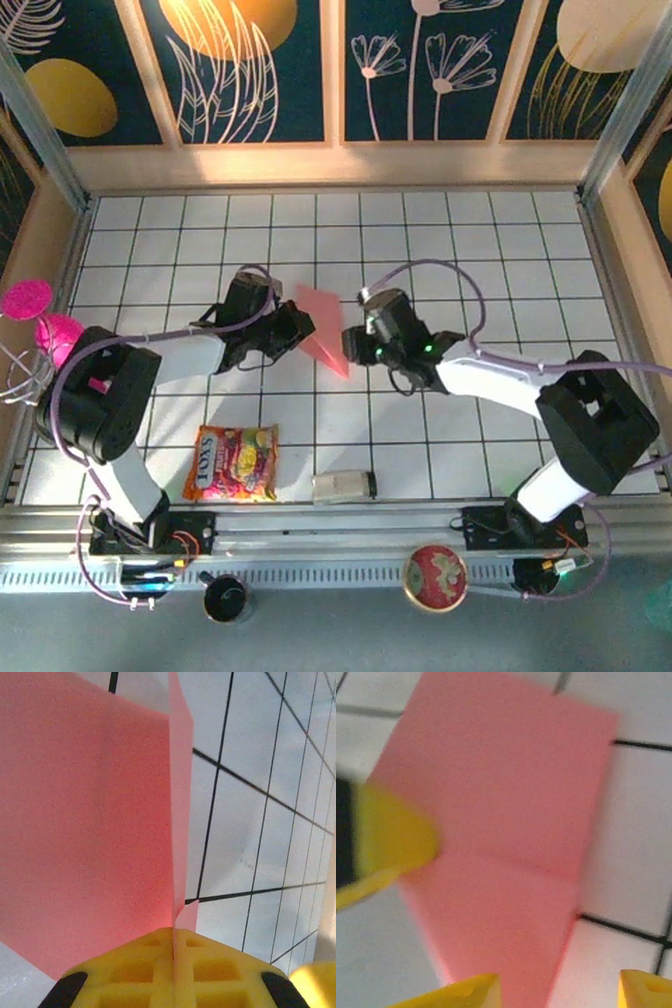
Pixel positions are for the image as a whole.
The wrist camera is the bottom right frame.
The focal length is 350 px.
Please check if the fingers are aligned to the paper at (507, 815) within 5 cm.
Yes.
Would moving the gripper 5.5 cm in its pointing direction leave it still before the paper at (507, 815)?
Yes.
